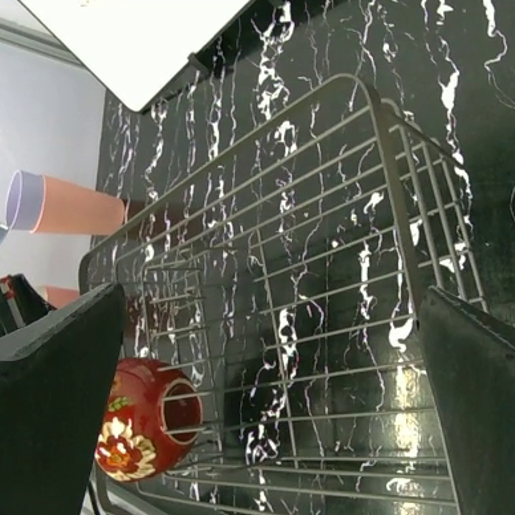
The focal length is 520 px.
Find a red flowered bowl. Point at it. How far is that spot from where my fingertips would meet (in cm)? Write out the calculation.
Where the fingertips would meet: pixel (265, 294), depth ≈ 14.9 cm
Red flowered bowl: pixel (138, 446), depth ≈ 45.4 cm
Ahead = object depth - fingertip depth = 45.4 - 14.9 = 30.5 cm
Right of the fingertips ≈ -11.5 cm
Down from the fingertips ≈ 17.4 cm
Total distance = √(ahead² + right² + down²) = √(30.5² + (-11.5)² + 17.4²) = 36.9 cm
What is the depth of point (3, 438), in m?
0.085
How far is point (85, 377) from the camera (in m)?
0.120
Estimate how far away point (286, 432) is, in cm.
46.7
